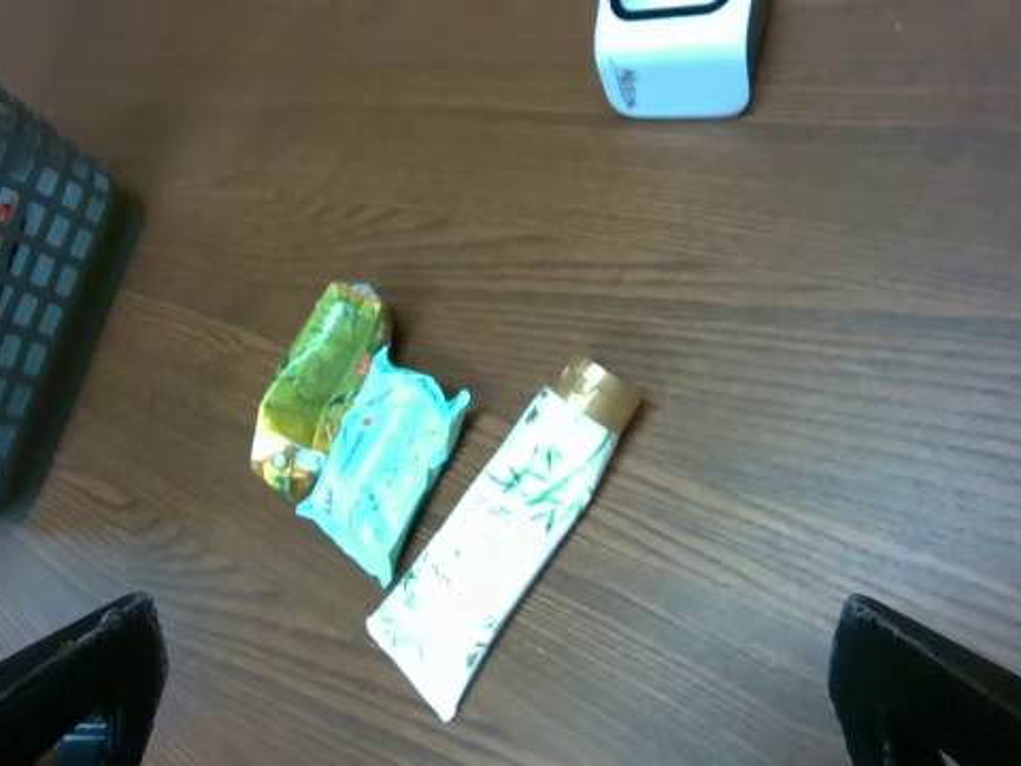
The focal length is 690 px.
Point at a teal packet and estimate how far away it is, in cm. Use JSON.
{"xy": [403, 424], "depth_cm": 42.9}
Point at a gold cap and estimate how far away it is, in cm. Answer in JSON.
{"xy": [592, 390], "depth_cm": 36.4}
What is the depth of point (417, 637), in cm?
39.2
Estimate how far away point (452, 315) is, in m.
0.471
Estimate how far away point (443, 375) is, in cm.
46.0
